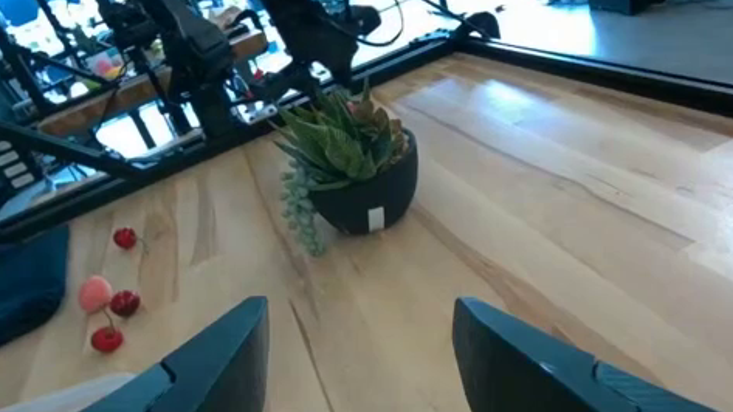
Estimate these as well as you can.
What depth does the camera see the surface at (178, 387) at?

0.062 m

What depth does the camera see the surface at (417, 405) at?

0.262 m

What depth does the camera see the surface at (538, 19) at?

4.100 m

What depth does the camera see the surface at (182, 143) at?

0.733 m

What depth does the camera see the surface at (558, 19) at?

3.933 m

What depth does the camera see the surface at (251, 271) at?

0.419 m

